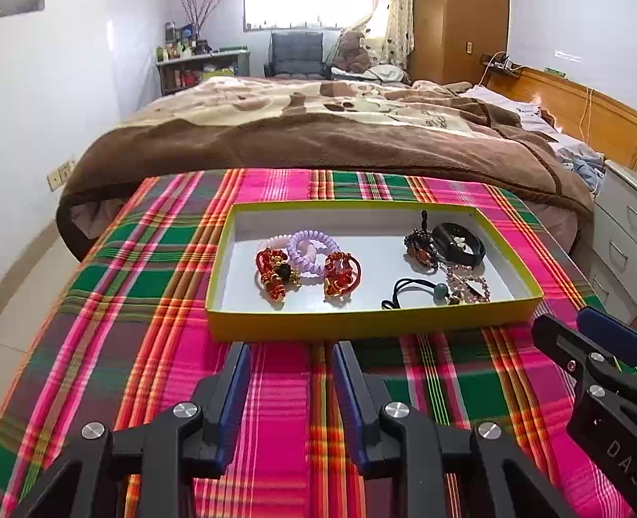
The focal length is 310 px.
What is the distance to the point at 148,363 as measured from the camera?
19.3 centimetres

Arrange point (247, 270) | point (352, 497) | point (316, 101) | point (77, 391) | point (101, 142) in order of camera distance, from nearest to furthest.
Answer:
point (352, 497) → point (77, 391) → point (247, 270) → point (101, 142) → point (316, 101)

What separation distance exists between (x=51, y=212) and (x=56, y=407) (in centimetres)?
155.3

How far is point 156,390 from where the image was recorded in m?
0.18

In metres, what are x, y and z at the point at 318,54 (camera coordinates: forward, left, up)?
(2.337, -0.035, 1.804)

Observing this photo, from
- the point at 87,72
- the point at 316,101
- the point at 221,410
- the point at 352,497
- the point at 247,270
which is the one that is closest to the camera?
the point at 221,410

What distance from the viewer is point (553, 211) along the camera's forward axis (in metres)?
0.76

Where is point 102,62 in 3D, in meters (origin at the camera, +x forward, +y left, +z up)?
(1.325, 1.318, 1.262)

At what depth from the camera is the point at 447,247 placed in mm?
295

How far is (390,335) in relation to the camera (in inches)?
8.92

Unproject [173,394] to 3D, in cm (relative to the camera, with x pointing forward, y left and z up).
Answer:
(17.8, 9.5, -9.0)

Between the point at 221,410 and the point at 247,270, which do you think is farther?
the point at 247,270

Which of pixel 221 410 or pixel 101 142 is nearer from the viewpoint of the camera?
pixel 221 410

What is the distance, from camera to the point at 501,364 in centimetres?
20.8

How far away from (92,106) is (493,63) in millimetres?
2624

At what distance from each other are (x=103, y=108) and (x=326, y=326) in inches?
82.01

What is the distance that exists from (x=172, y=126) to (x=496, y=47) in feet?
7.59

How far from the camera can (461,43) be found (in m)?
1.69

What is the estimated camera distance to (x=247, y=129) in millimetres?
763

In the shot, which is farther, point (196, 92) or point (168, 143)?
point (196, 92)

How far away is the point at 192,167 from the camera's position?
0.69m

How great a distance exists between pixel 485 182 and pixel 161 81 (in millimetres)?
2612

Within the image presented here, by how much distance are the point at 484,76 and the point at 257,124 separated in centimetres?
196.1
